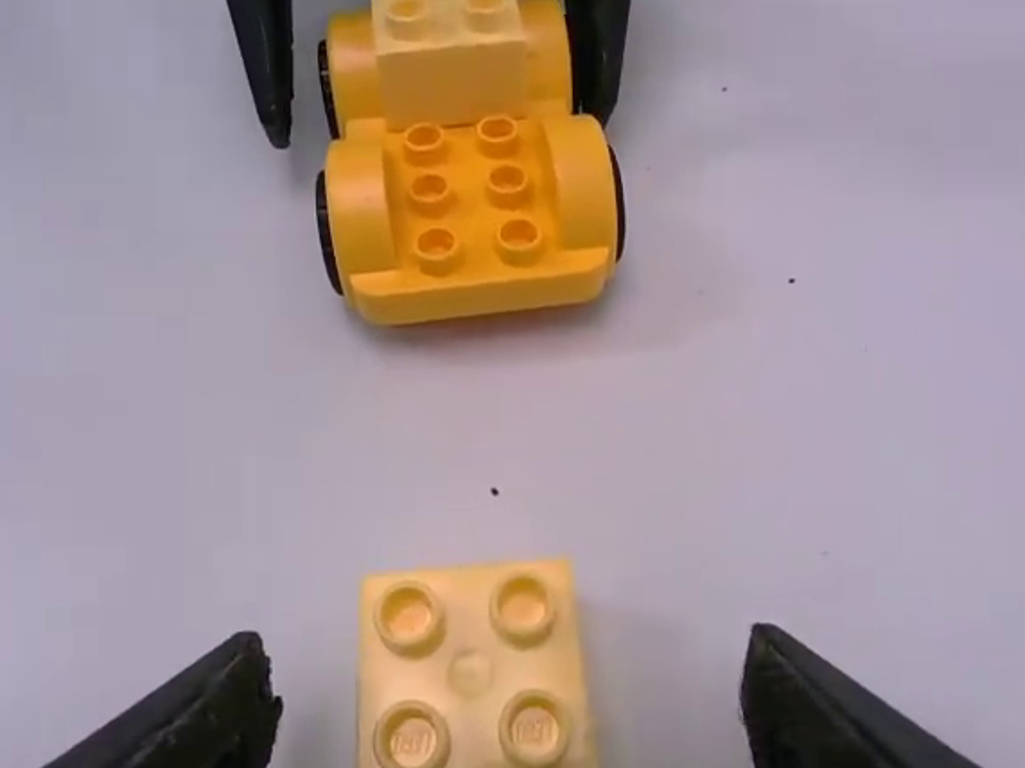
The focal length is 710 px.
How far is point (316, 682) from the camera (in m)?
0.117
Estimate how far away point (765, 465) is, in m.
0.136
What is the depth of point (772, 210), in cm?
17.2
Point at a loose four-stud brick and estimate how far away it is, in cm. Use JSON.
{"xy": [476, 691], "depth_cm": 9.5}
